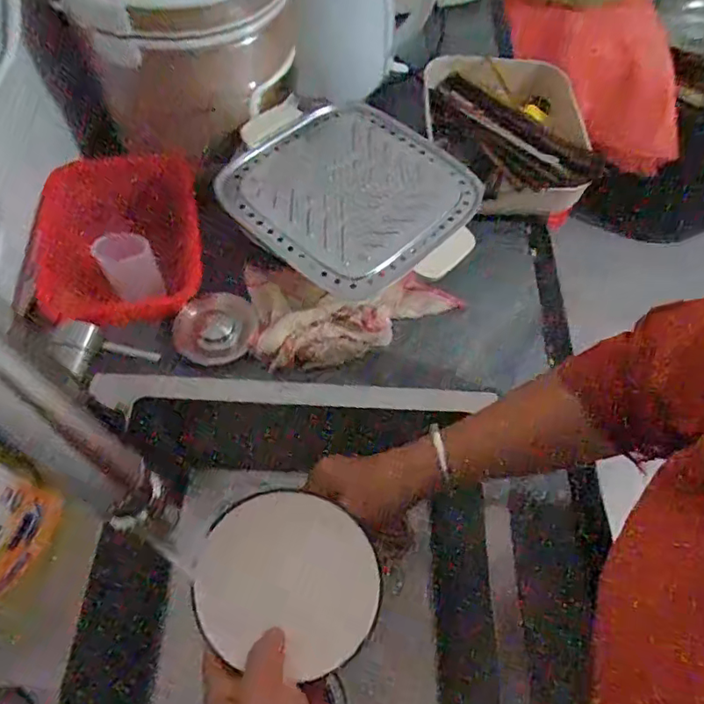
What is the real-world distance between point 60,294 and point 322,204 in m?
0.26

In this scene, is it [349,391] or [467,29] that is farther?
[467,29]

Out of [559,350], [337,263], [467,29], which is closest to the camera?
[337,263]

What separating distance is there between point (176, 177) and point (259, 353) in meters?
0.19

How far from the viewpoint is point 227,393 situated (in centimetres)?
52.0

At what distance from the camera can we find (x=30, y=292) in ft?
1.64

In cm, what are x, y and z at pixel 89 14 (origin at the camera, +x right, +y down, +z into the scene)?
(-22.9, -29.5, 46.5)

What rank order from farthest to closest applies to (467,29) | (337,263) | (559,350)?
(467,29)
(559,350)
(337,263)

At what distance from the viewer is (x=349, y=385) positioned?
533 millimetres

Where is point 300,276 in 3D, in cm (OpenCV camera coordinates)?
(-4.9, -7.2, 51.1)

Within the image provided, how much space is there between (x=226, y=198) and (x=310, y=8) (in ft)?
1.11

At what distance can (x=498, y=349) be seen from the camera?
58.4cm

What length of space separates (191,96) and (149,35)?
0.190 ft

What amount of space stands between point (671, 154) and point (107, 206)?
544 millimetres

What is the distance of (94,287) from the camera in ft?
1.69

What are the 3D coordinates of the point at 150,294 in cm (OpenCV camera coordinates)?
(-19.7, -5.6, 52.2)

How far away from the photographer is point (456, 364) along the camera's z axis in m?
0.57

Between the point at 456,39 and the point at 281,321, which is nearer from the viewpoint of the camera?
the point at 281,321

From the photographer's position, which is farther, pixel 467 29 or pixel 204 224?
pixel 467 29

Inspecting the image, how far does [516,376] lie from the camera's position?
23.15 inches

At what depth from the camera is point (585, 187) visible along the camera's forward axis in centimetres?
56.2

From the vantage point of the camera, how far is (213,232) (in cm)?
52.2

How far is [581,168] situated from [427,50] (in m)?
0.46
